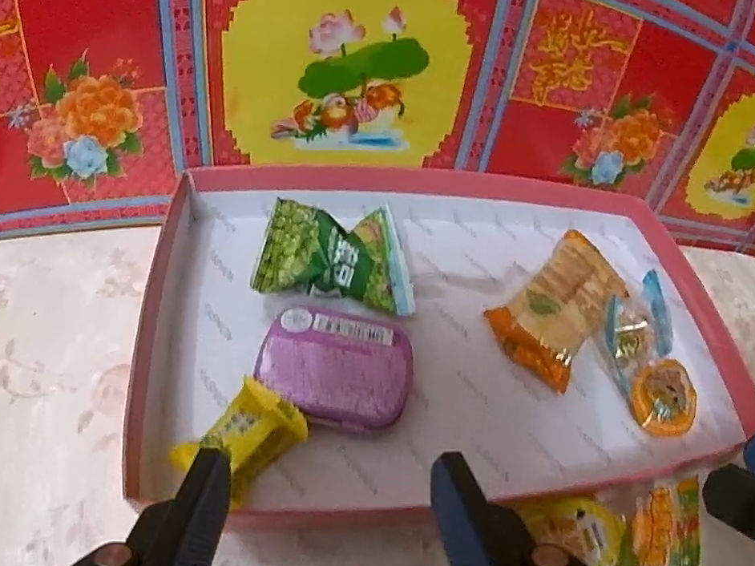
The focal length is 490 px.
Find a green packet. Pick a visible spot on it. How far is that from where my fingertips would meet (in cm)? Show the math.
Where the fingertips would meet: at (326, 461), depth ≈ 13.1 cm
Green packet: at (308, 252), depth ≈ 21.0 cm
Ahead = object depth - fingertip depth = 21.0 - 13.1 = 7.9 cm
Right of the fingertips ≈ -0.8 cm
Down from the fingertips ≈ -7.0 cm
Distance = √(ahead² + right² + down²) = √(7.9² + (-0.8)² + (-7.0)²) = 10.6 cm
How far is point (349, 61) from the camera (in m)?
0.199
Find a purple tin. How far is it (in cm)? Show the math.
Location: (345, 368)
Edges: (260, 350), (411, 385)
Apparent size = √((411 - 260)² + (385 - 350)²) = 155 px
Actual size ≈ 5.9 cm
Distance = focal length · actual size / apparent size = 490 · 5.9 / 155 = 18.7 cm
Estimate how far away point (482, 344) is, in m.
0.219
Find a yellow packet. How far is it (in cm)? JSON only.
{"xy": [260, 426], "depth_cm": 16.5}
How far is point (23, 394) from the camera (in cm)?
18.4
